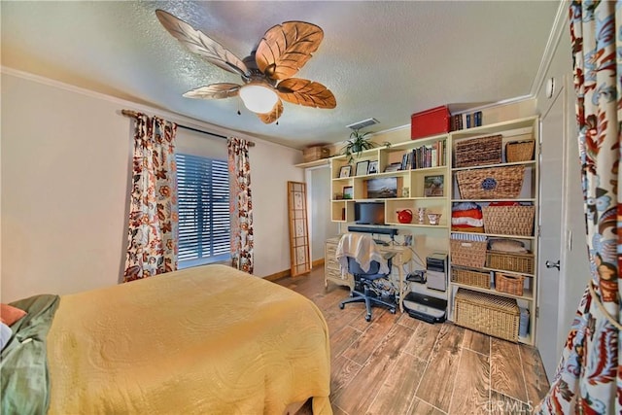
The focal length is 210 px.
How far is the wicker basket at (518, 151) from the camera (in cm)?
201.2
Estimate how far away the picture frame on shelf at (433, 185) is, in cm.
267.6
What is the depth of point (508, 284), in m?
2.004
